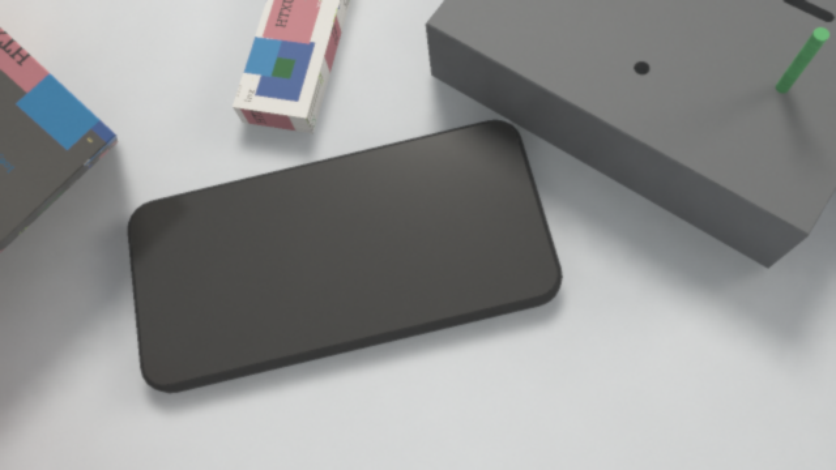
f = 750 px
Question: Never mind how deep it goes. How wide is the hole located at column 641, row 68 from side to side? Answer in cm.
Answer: 0.5 centimetres

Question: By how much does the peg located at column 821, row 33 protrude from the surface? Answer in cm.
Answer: 2.9 centimetres

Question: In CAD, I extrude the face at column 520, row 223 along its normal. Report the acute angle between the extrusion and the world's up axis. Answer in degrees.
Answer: 0°

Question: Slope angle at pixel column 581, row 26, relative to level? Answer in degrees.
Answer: 0°

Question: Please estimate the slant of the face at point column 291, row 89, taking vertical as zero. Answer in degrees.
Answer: 90°

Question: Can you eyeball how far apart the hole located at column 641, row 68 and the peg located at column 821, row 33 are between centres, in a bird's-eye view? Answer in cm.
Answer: 4.4 centimetres

